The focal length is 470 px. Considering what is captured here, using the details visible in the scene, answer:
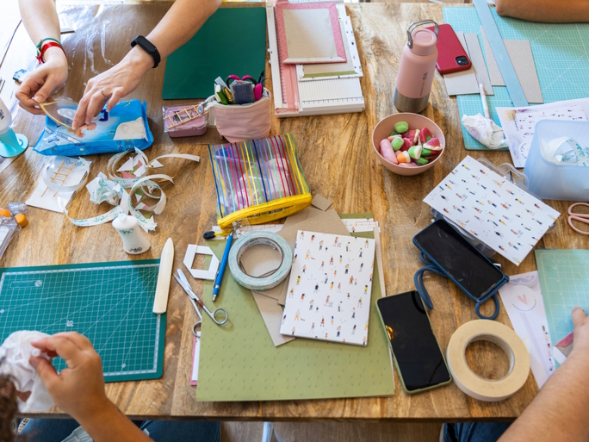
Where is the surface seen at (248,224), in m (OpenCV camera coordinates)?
(-0.11, 0.01, 1.13)

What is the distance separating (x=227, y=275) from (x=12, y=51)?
104 centimetres

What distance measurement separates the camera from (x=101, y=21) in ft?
5.00

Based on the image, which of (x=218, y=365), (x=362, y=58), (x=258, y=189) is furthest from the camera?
(x=362, y=58)

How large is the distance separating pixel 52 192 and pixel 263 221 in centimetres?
54

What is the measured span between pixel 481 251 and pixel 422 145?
30cm

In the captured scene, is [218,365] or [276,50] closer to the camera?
[218,365]

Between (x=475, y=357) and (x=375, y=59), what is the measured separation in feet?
2.95

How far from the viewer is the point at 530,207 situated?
1050mm

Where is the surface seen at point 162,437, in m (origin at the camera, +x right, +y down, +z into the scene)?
(-0.31, 0.52, 1.14)

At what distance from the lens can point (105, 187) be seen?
1.18 meters

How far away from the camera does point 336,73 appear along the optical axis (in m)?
1.35

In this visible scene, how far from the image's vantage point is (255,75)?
1.37 meters

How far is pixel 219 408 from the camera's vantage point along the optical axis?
92 centimetres

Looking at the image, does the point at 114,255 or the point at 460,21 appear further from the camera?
the point at 460,21

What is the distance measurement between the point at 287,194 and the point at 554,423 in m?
0.72

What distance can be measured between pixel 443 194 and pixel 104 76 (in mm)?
918

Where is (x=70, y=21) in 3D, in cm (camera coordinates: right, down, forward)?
(-71, -63, 153)

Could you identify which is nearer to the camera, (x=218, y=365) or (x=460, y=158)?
(x=218, y=365)

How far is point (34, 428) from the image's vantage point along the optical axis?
1.19 metres

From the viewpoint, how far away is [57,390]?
0.86 meters

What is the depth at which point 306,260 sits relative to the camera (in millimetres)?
1055

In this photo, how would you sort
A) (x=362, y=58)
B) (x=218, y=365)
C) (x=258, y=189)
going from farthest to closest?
(x=362, y=58)
(x=258, y=189)
(x=218, y=365)
